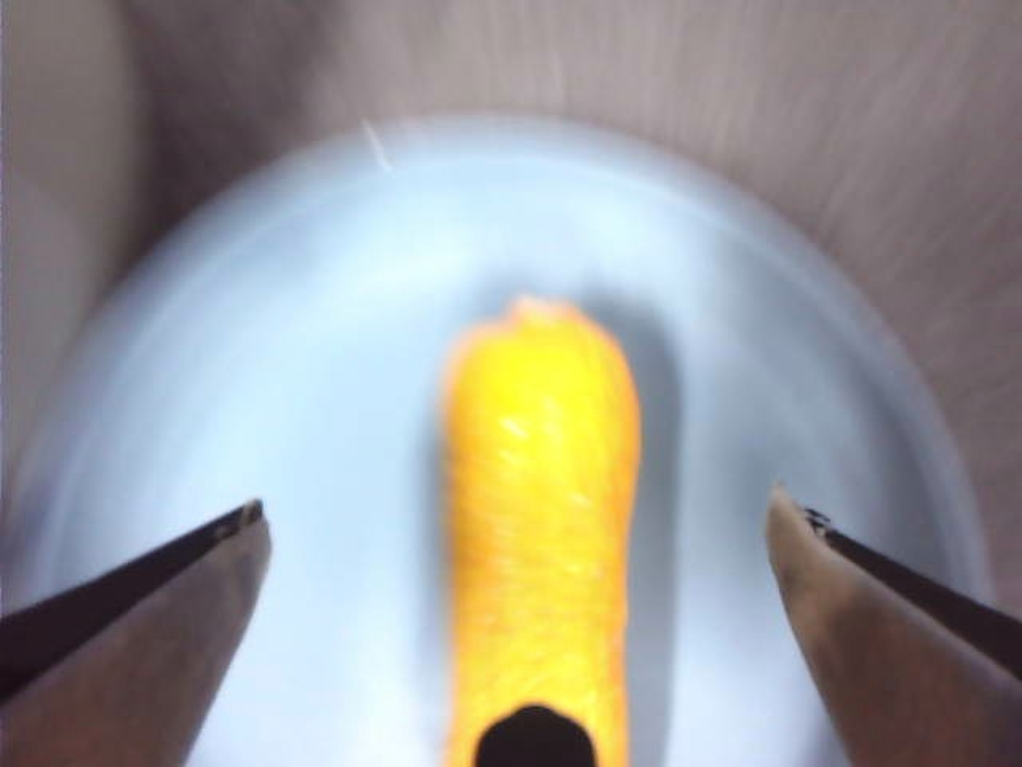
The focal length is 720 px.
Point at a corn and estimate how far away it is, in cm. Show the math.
Location: (538, 560)
Edge pixels: (540, 304), (540, 705)
Apparent span = 705 - 304 = 401 px
True span: about 7.3 cm
Distance from the camera = focal length * true span / apparent span = 720 * 7.3 / 401 = 13.1 cm
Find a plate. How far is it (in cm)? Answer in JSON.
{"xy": [286, 366], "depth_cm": 17.9}
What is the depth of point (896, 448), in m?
0.142
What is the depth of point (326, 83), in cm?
19.5
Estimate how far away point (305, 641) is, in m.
0.170
